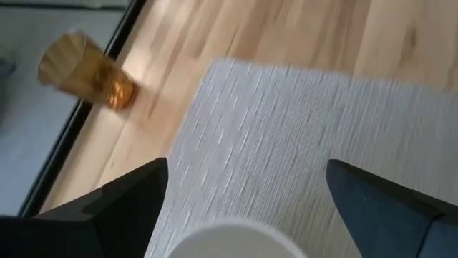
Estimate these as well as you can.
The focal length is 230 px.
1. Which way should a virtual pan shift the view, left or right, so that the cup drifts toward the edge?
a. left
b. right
b. right
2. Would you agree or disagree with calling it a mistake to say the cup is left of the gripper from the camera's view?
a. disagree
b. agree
a. disagree
